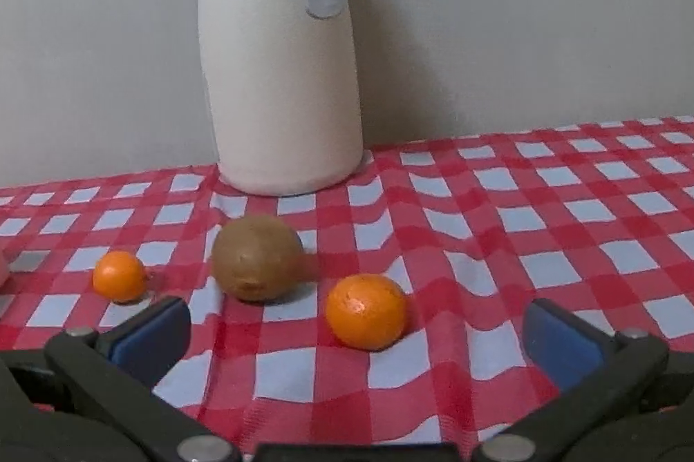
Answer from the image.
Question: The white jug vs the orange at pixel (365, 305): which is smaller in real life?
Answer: The orange.

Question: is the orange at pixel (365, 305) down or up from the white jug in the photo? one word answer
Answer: Down.

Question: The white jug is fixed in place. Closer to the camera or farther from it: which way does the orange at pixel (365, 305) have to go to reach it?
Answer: Farther.

